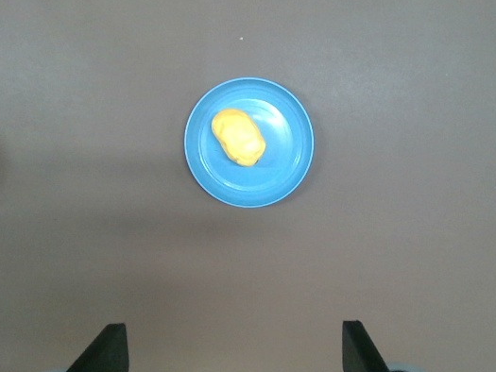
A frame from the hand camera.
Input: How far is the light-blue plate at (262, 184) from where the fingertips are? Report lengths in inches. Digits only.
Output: 16.6
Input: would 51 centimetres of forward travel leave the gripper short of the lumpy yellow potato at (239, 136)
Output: no
